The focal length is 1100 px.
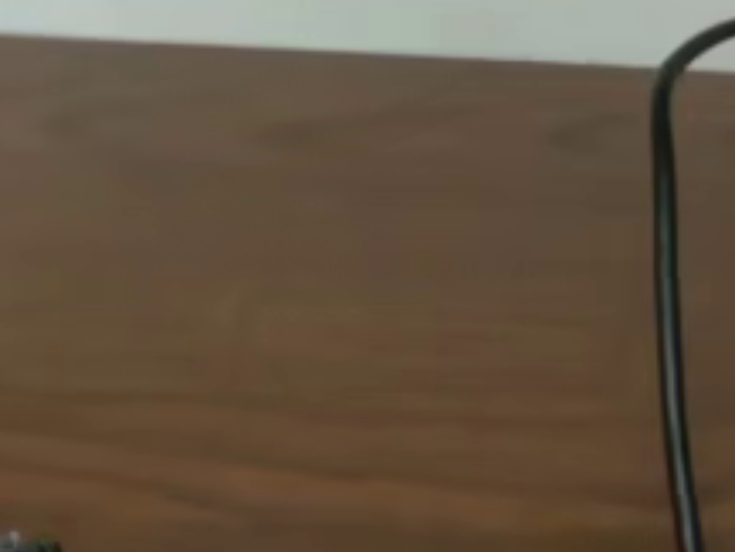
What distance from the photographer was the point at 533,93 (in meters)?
0.574

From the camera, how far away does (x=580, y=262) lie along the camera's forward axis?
438 mm

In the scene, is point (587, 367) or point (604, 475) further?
point (587, 367)

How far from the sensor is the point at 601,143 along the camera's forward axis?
52.2 centimetres

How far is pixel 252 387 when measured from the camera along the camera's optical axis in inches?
15.27

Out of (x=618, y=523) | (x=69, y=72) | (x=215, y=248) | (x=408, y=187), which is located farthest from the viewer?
(x=69, y=72)

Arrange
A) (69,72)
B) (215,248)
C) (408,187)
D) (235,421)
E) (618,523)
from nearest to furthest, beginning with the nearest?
1. (618,523)
2. (235,421)
3. (215,248)
4. (408,187)
5. (69,72)

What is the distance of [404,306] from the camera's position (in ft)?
1.382

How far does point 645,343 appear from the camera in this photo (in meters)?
0.391

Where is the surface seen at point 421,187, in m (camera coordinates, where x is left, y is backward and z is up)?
(-0.026, -0.496, 0.040)

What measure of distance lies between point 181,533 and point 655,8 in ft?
1.288

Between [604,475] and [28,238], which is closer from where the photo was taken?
[604,475]

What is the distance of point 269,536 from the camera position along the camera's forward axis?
0.331m

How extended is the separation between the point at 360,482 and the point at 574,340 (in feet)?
0.326

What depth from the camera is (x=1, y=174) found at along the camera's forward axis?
0.524 meters

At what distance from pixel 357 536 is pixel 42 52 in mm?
407

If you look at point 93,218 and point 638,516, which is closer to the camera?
point 638,516

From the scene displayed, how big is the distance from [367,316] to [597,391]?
93 millimetres

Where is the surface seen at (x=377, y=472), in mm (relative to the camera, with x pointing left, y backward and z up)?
(-5, -348, -61)

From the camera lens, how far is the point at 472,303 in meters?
0.418

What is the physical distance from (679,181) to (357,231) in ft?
0.486

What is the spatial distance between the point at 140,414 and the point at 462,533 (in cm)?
11.9

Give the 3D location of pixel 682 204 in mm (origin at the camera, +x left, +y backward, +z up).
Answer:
(-139, -469, 31)
